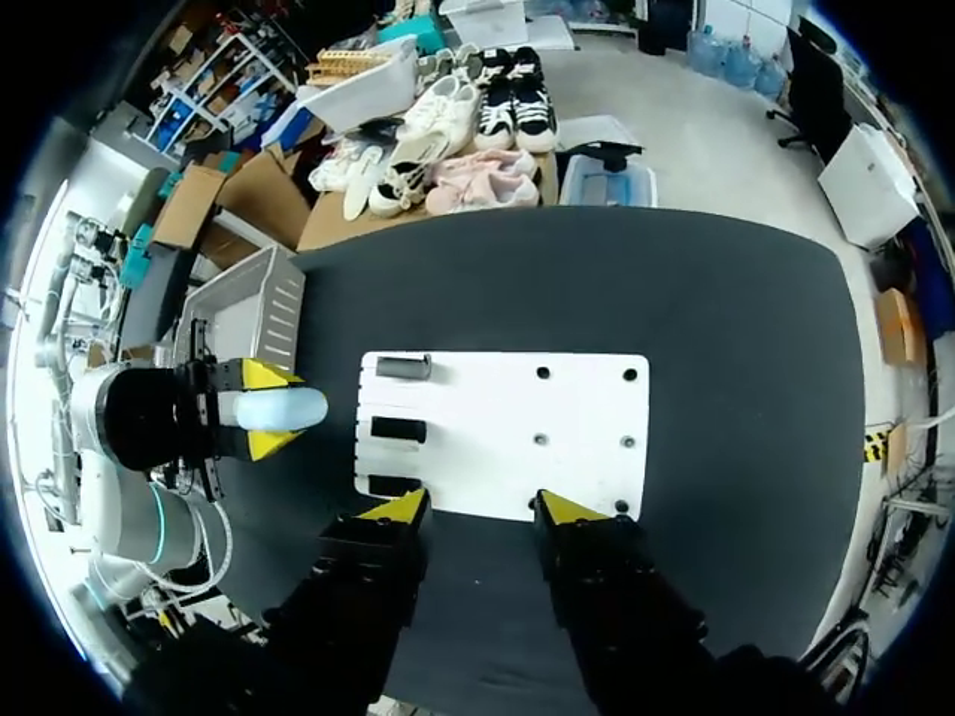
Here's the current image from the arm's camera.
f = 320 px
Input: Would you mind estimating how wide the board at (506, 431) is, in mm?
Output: Around 160 millimetres across.
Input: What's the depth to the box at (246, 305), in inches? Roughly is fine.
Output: 17 inches from the camera.
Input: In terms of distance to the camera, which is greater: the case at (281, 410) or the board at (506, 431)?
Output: That's the board.
